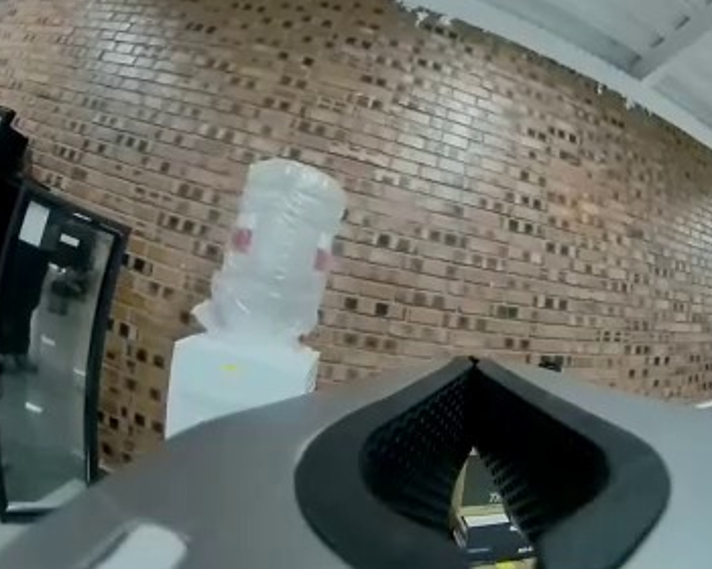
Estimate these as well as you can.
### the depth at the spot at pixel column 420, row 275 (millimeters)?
1077 mm

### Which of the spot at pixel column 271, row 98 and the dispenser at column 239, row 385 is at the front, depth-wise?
the dispenser at column 239, row 385

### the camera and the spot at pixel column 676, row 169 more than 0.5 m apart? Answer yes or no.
yes

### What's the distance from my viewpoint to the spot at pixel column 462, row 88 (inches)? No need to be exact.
43 in

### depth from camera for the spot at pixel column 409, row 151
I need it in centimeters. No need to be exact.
109 cm

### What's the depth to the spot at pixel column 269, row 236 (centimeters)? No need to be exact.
71 cm

